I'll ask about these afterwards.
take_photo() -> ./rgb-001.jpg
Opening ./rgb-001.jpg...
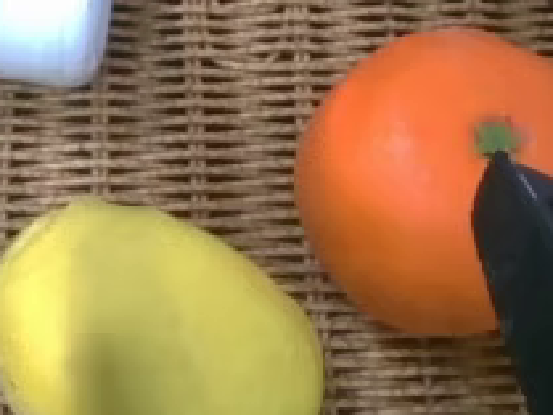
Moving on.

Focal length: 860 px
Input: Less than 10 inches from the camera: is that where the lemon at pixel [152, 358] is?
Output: yes
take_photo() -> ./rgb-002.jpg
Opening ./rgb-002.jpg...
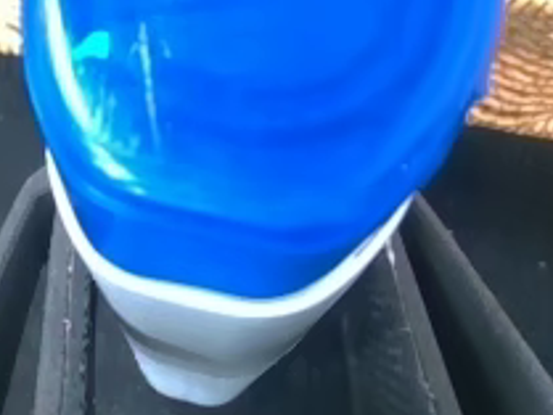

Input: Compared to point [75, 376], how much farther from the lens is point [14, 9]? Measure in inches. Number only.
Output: 4.8
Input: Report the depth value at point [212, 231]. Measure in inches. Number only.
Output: 2.4
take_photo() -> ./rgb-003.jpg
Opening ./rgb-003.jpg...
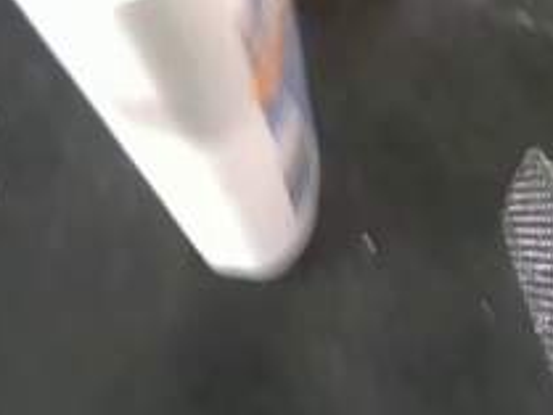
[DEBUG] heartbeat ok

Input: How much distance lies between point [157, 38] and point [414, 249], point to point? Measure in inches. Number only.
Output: 5.3
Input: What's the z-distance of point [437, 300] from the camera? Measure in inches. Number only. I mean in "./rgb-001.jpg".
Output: 8.0
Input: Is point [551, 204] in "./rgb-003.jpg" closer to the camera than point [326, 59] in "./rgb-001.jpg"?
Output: yes
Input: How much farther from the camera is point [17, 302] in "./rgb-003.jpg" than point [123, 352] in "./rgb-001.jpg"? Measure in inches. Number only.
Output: 3.0
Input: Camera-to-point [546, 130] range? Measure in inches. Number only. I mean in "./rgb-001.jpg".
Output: 8.0
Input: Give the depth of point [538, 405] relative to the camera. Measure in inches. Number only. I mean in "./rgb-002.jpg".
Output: 3.5
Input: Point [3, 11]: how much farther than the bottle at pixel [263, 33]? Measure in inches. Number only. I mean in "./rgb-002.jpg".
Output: 6.0
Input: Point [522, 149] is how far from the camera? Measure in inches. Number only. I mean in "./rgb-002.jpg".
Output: 9.1
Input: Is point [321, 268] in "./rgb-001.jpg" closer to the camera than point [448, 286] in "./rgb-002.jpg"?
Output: no
